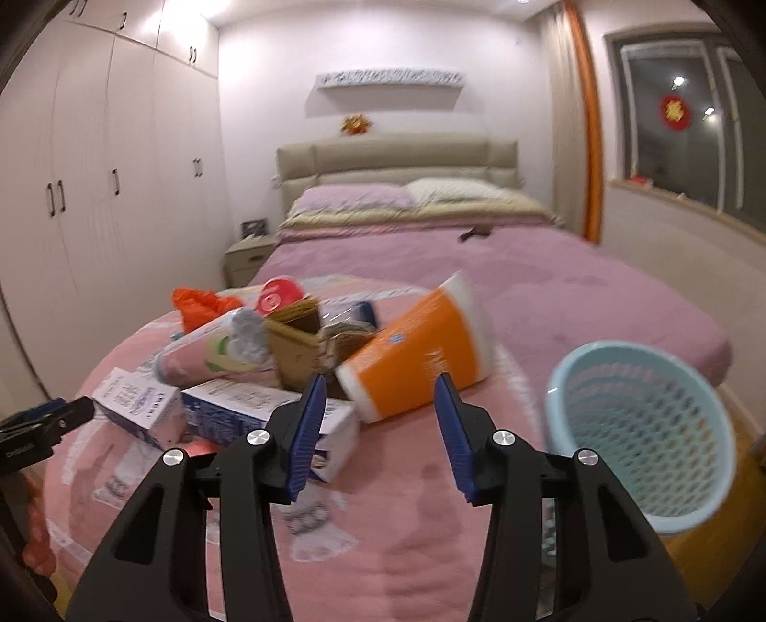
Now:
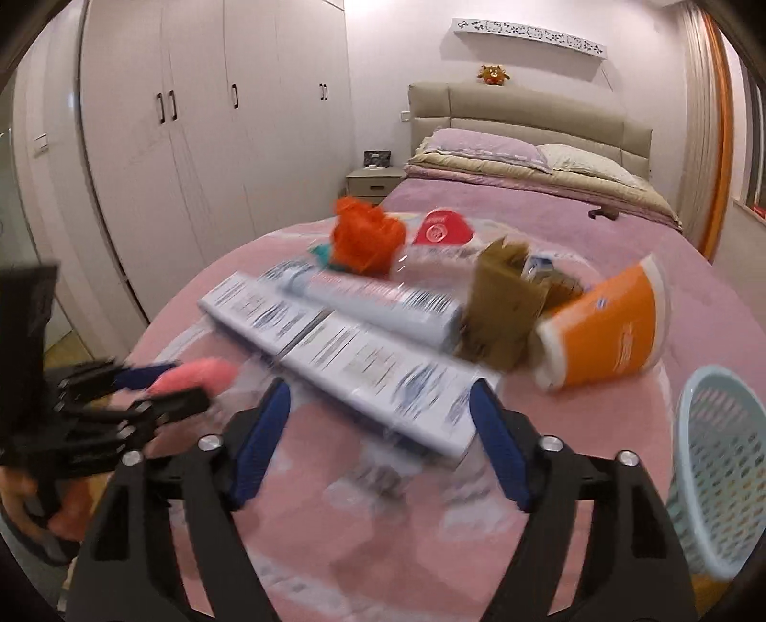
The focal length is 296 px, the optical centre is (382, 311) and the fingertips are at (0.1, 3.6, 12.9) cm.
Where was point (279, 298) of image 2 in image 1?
[149, 385]
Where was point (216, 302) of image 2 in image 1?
[103, 396]
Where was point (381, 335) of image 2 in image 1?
[224, 401]
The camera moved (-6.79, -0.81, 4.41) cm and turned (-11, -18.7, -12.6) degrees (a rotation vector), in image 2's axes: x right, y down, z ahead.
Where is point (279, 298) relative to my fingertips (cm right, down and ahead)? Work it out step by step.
In image 1: (149, 385)
Lens distortion: too large to triangulate
Estimated depth ≈ 25.2 cm
Right of the camera ≈ -9.2 cm
Down from the camera ≈ -1.1 cm
From the fingertips = (right, down, depth) − fingertips = (-9.2, -1.1, 25.2) − (0.1, 3.6, 12.9) = (-9.3, -4.7, 12.3) cm
Would closing now pinch that exact spot? no
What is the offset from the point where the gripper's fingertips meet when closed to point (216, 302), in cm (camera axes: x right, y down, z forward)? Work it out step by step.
In image 1: (103, 396)
Lens distortion: too large to triangulate
Estimated depth ≈ 25.2 cm
Right of the camera ≈ -16.0 cm
Down from the camera ≈ -0.8 cm
From the fingertips = (right, down, depth) − fingertips = (-16.0, -0.8, 25.2) − (0.1, 3.6, 12.9) = (-16.1, -4.4, 12.3) cm
Would closing now pinch that exact spot? no
